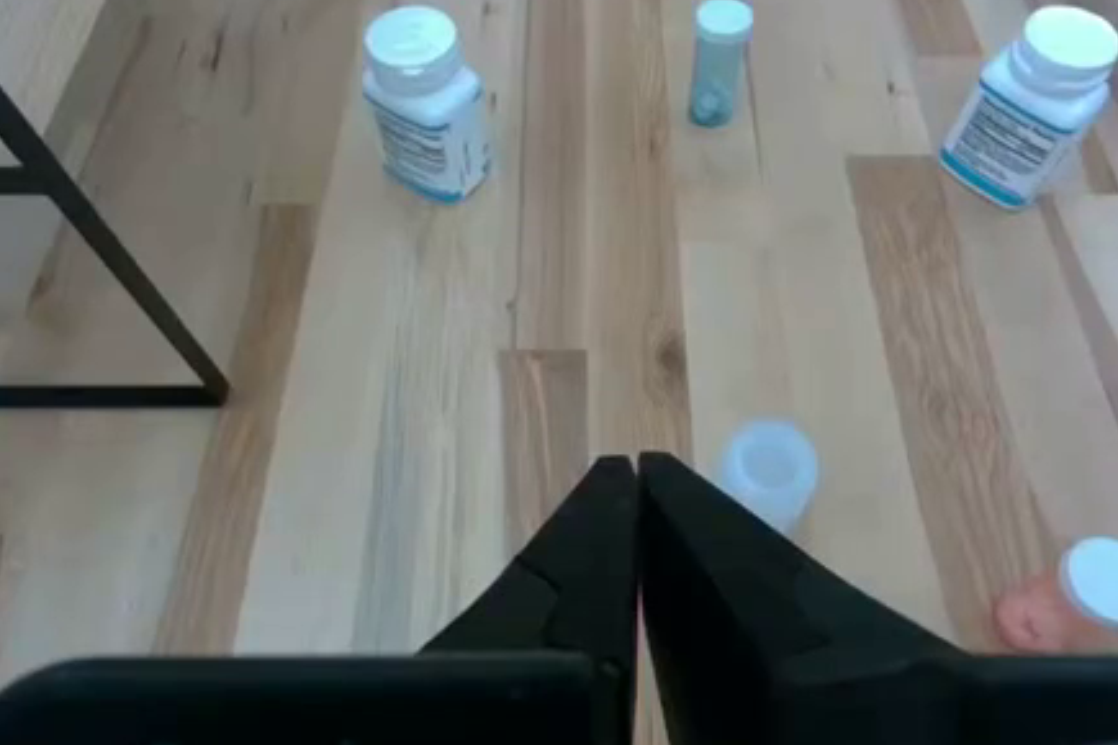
If a robot asked for the rightmost of the small pale-blue bottle at (720, 14) and the white bottle at (1037, 104) picked the small pale-blue bottle at (720, 14), did it make a mistake?
Answer: Yes.
From the camera's angle, does the small pale-blue bottle at (720, 14) head right if it's pushed at the white bottle at (1037, 104)?
Answer: Yes.
